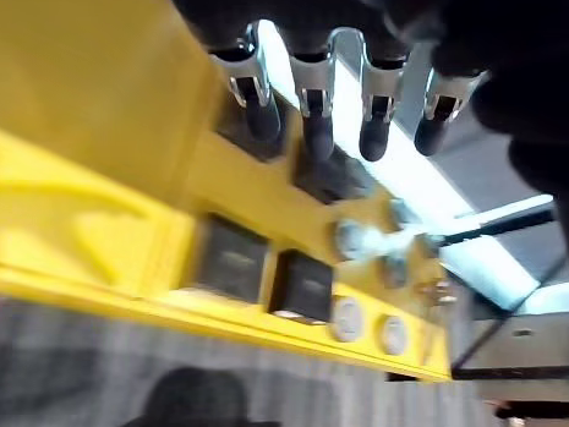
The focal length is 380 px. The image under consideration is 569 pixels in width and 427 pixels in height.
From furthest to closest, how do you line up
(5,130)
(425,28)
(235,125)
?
(235,125)
(5,130)
(425,28)

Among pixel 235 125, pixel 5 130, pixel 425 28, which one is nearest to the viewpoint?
pixel 425 28

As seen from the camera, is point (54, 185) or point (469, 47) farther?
point (54, 185)

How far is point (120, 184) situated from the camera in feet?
1.49

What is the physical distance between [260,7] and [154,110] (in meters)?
0.48

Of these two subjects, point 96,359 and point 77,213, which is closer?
point 77,213

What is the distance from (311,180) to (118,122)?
0.30 metres

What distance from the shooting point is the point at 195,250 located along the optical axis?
0.48 metres

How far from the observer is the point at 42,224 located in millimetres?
397

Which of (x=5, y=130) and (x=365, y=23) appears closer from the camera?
(x=365, y=23)

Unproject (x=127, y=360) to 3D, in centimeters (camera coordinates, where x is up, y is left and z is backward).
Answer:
(-28.6, 29.9, -75.3)

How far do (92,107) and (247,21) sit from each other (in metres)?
0.45

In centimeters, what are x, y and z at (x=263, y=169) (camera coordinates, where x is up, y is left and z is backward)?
(6.4, 2.9, -59.6)

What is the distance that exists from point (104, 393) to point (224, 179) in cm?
47.7

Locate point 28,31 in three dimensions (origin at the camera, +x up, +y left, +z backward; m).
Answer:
(0.185, 0.260, -0.457)

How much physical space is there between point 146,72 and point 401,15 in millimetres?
527

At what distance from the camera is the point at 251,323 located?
488 millimetres

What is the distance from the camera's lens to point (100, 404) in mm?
700

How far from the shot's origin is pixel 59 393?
0.67m

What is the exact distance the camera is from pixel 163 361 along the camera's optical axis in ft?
2.60

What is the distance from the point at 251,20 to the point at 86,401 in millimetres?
793

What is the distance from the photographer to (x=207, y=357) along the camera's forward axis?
853 mm

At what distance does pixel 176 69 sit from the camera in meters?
0.56
